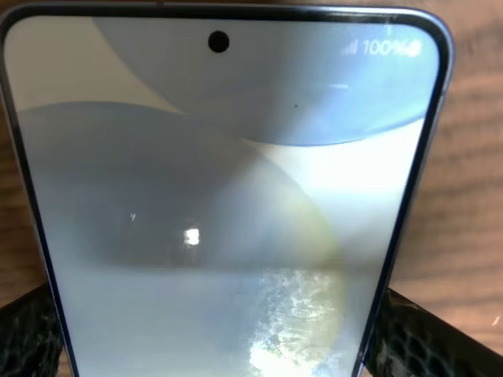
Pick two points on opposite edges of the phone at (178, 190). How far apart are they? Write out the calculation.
Physical span ≈ 7.4 cm
Edge pixels: (26, 189), (412, 193)
Span in pixels = √((412 − 26)² + (193 − 189)²) = 386 px
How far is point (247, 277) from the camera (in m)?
0.08
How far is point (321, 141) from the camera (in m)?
0.07
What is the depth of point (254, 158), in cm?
6.7
